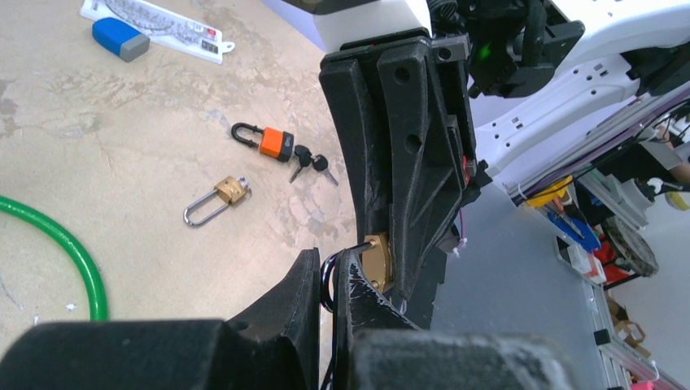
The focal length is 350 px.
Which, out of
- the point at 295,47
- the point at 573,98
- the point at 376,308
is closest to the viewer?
the point at 376,308

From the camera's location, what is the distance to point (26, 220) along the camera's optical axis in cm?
29.1

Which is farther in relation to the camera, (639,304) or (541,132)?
(639,304)

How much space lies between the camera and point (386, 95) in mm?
168

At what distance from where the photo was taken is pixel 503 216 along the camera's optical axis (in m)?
0.76

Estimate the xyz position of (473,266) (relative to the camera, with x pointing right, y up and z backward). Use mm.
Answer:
(212, -117, -601)

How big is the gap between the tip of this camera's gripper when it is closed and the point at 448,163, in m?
0.09

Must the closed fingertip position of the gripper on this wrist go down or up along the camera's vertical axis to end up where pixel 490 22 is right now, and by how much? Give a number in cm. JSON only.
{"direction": "up", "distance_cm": 15.0}

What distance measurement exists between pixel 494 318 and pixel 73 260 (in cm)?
55.2

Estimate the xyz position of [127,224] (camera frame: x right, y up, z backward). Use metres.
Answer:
(-0.216, -0.025, -0.337)

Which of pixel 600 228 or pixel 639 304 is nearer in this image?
pixel 600 228

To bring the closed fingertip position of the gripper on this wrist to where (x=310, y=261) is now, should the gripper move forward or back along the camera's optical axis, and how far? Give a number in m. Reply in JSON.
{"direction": "back", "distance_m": 0.020}

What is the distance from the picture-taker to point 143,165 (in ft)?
1.24

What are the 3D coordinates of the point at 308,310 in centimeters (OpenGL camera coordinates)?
(-1.0, -2.7, -8.4)

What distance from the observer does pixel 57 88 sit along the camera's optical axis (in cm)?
37.1

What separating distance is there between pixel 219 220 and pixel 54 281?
15.2 cm

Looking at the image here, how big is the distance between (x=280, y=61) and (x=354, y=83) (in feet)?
1.67

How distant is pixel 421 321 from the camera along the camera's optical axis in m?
0.47

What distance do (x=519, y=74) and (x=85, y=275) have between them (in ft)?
1.25

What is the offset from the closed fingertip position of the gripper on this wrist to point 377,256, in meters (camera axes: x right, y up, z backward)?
(0.022, -0.004, -0.028)

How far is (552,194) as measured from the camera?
0.82 m

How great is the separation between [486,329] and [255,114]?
478mm

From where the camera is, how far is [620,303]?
2.49m

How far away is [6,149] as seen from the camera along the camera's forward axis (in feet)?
1.03

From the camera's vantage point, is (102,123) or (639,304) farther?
(639,304)

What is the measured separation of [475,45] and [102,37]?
439mm

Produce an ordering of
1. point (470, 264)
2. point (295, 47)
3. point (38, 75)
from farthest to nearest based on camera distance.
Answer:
point (295, 47), point (470, 264), point (38, 75)
